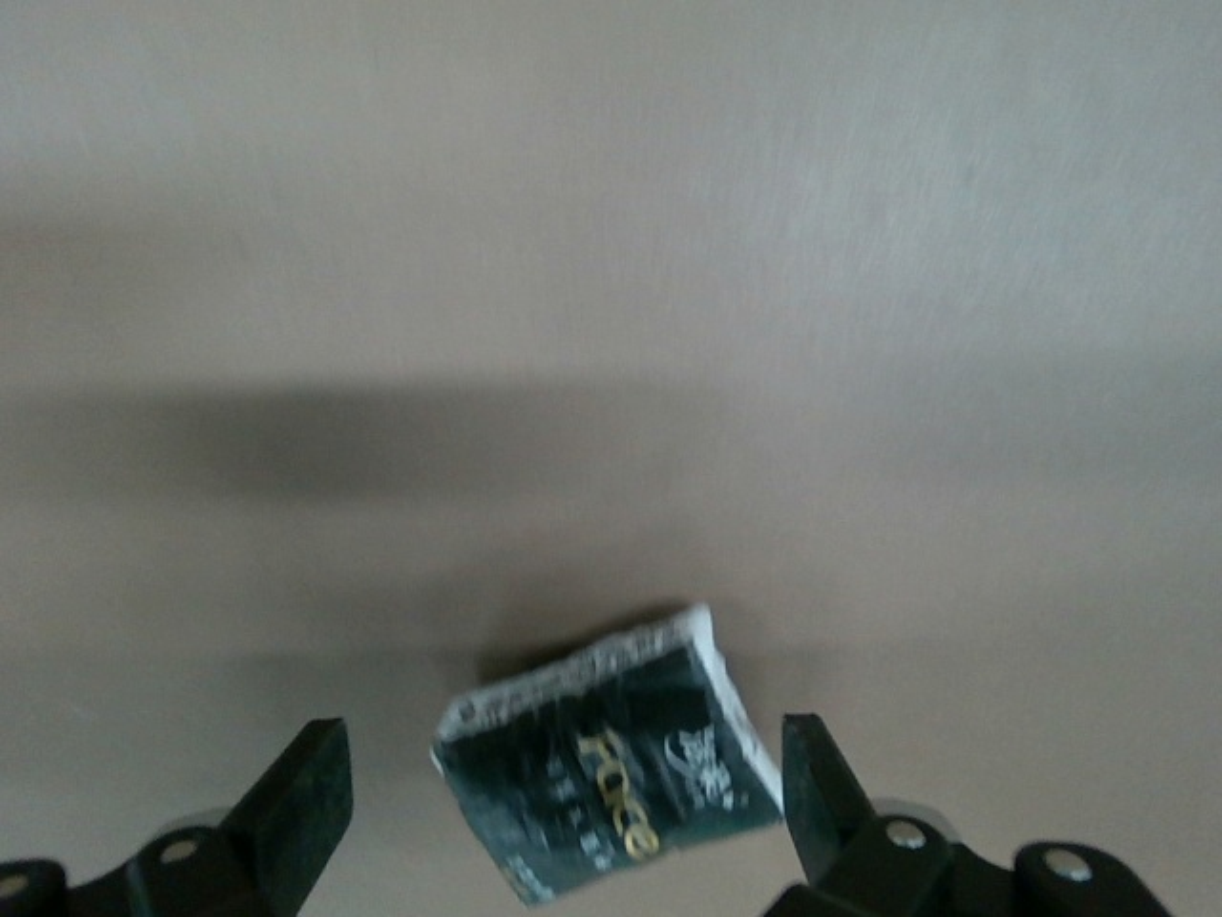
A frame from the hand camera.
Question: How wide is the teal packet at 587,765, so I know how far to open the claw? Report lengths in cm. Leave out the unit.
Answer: 7.1

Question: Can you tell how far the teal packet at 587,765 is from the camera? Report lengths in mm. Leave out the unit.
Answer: 170

